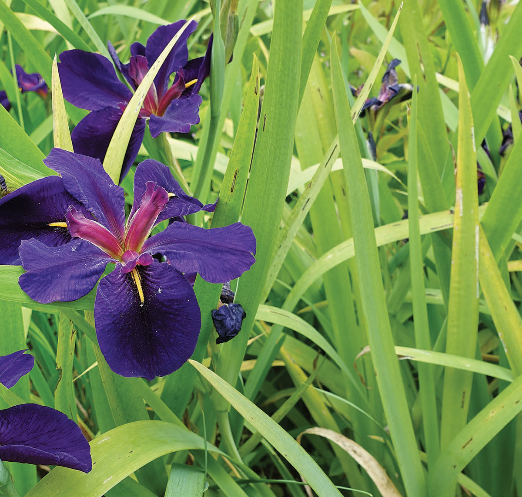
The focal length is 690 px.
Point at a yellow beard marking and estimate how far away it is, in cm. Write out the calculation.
Pixel: (138, 284)
Edge pixels: (133, 268), (142, 303)
Span in the image = √((142 - 133)² + (303 - 268)²) = 36 px
Real span ≈ 1.8 cm
Depth = focal length · real span / span in the image = 690 · 1.8 / 36 = 34.5 cm
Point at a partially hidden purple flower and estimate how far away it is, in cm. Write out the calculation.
Pixel: (138, 276)
Edge pixels: (48, 157), (196, 340)
Span in the image = √((196 - 48)² + (340 - 157)²) = 235 px
Real span ≈ 11.7 cm
Depth = focal length · real span / span in the image = 690 · 11.7 / 235 = 34.4 cm
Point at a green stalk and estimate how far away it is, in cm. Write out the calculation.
Pixel: (420, 295)
Edge pixels: (415, 76), (431, 465)
Span in the image = √((431 - 415)² + (465 - 76)²) = 389 px
Real span ≈ 26.1 cm
Depth = focal length · real span / span in the image = 690 · 26.1 / 389 = 46.3 cm
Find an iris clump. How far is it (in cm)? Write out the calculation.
Pixel: (115, 96)
Edge pixels: (72, 133), (209, 62)
Span in the image = √((209 - 72)² + (133 - 62)²) = 154 px
Real span ≈ 10.4 cm
Depth = focal length · real span / span in the image = 690 · 10.4 / 154 = 46.6 cm
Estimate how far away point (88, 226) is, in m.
0.357
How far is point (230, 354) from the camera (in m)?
0.415
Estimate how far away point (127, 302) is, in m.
0.339
